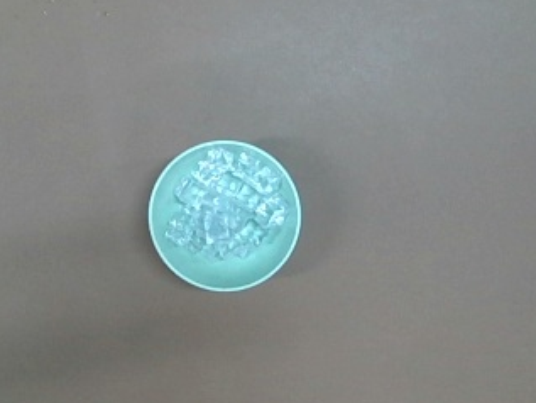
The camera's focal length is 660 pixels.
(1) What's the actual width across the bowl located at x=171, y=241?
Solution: 135 millimetres
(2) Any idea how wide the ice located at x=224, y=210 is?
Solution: 100 millimetres
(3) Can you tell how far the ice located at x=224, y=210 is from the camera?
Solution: 597 millimetres
